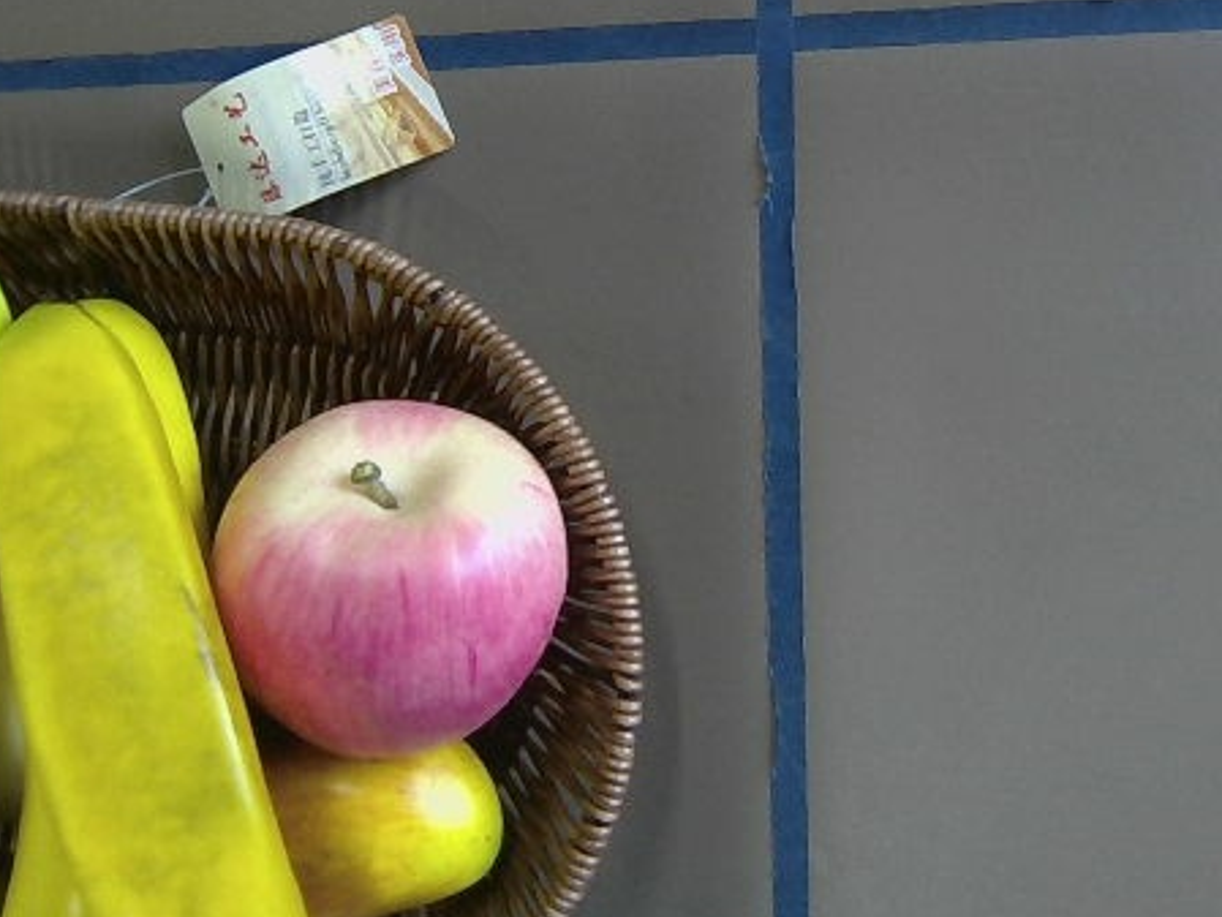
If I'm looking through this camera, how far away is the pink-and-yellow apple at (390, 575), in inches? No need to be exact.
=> 11 in or so.
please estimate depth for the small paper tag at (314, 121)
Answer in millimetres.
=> That's 362 mm.
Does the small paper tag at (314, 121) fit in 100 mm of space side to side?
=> Yes
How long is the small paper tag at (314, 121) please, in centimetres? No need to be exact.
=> Probably 7 cm.
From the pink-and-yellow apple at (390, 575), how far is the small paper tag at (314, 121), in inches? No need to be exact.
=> About 6 in.
